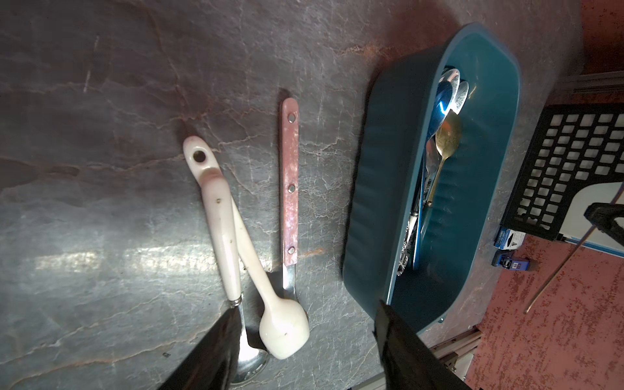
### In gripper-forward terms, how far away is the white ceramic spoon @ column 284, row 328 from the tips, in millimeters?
43 millimetres

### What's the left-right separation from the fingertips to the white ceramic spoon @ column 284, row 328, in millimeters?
Left 19 millimetres

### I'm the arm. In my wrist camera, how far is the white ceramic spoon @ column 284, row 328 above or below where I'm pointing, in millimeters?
Down 73 millimetres

